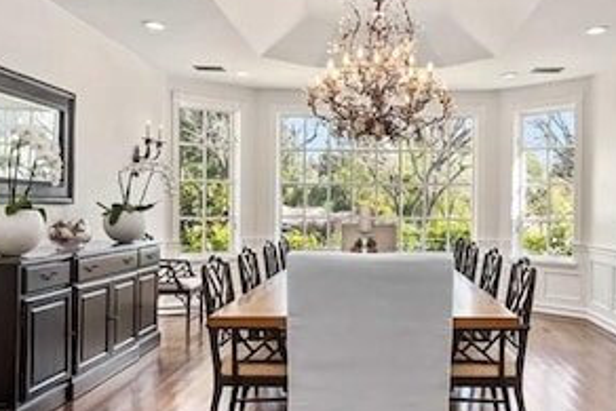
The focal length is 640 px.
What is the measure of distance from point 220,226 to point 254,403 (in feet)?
12.1

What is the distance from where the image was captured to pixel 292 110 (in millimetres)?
7590

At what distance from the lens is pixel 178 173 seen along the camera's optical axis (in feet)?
23.5

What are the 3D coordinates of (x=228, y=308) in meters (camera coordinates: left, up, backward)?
(0.34, -0.46, -2.90)

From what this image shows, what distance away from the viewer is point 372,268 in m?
2.13

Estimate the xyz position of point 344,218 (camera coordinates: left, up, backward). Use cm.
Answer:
(-46, -15, -750)

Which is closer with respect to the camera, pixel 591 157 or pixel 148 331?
pixel 148 331

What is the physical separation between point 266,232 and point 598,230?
12.1ft

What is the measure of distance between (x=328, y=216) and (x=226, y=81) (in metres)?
1.91

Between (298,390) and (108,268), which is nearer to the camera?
(298,390)

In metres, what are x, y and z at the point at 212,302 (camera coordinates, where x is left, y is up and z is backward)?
(0.44, -0.46, -3.06)

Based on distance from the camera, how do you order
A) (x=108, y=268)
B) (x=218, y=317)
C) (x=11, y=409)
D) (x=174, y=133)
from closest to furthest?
(x=218, y=317), (x=11, y=409), (x=108, y=268), (x=174, y=133)

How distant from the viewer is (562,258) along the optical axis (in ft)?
22.4

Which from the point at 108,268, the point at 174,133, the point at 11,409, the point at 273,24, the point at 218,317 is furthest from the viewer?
the point at 174,133

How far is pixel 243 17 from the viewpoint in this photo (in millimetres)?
5228

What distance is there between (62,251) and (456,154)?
4.80 meters

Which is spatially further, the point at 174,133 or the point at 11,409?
the point at 174,133

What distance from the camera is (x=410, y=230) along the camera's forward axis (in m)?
7.55

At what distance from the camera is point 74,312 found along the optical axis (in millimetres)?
4077

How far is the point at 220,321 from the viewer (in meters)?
2.66

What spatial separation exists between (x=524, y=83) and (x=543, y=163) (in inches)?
36.8

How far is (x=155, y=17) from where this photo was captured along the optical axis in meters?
4.97

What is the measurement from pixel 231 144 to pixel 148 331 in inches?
111
